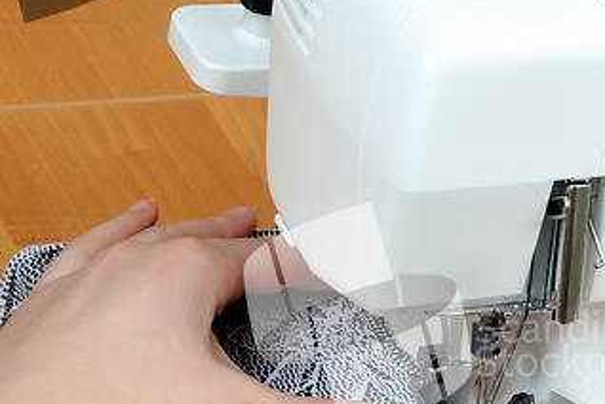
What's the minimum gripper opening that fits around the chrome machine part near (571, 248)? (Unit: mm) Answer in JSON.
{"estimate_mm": 8}

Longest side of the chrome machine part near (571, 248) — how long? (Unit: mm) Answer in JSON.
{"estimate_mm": 46}

